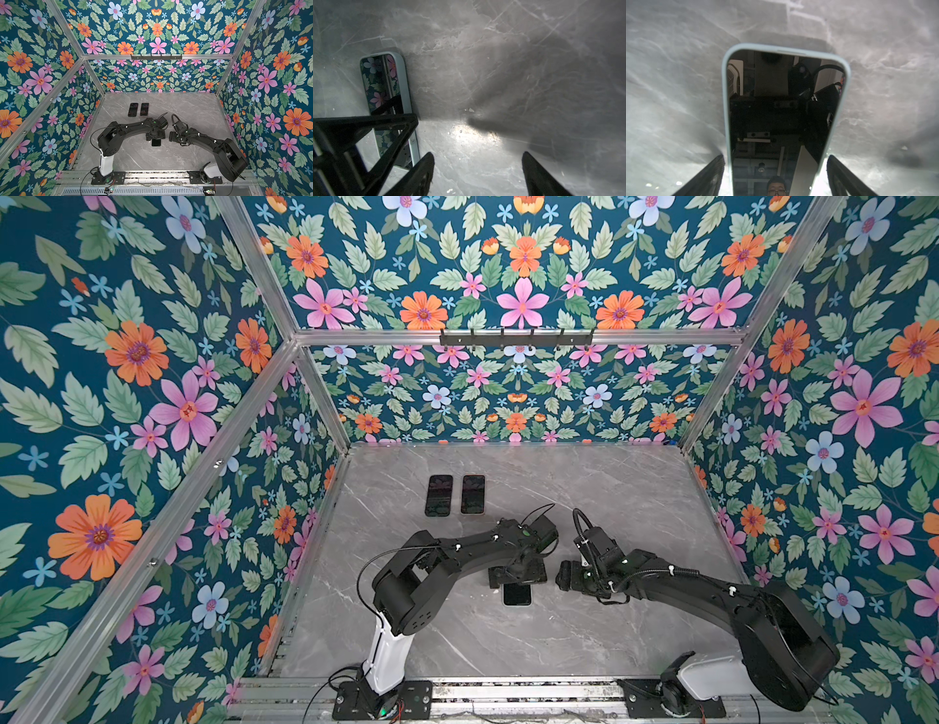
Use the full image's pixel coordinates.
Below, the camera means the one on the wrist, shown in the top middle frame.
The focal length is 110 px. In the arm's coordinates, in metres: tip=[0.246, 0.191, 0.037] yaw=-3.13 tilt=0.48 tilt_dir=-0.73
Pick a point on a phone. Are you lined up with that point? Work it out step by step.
Phone: pixel (381, 81)
Going straight down, the gripper lands at: (484, 140)
Error right in the image ≈ -0.145 m
Error up in the image ≈ 0.059 m
Image right, in the arm's axes = (cos(yaw), sin(yaw)) = (cos(-3.13), sin(-3.13)) = (-1.000, -0.012)
Image up, in the arm's axes = (-sin(yaw), cos(yaw)) = (0.012, -1.000)
Move = error right × image right + error up × image up = -0.145 × (-1.000, -0.012) + 0.059 × (0.012, -1.000) = (0.146, -0.057) m
Target = tip + move = (0.246, 0.191) + (0.146, -0.057) = (0.392, 0.134) m
Distance to move = √(0.146² + (-0.057)²) = 0.157 m
Lined up (within 0.02 m)? 0.157 ≥ 0.02, so no
